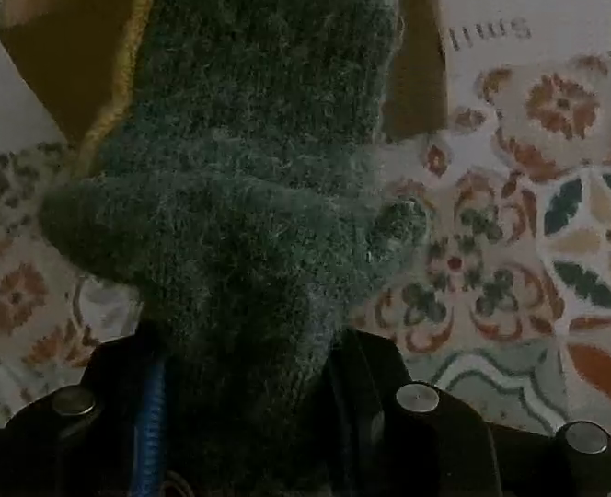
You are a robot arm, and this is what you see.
The range from the camera to the point at (423, 111) is 33.0cm.
The range from the camera to the point at (317, 196) is 11.1cm.
The range from the camera to the point at (291, 346) is 9.5cm.
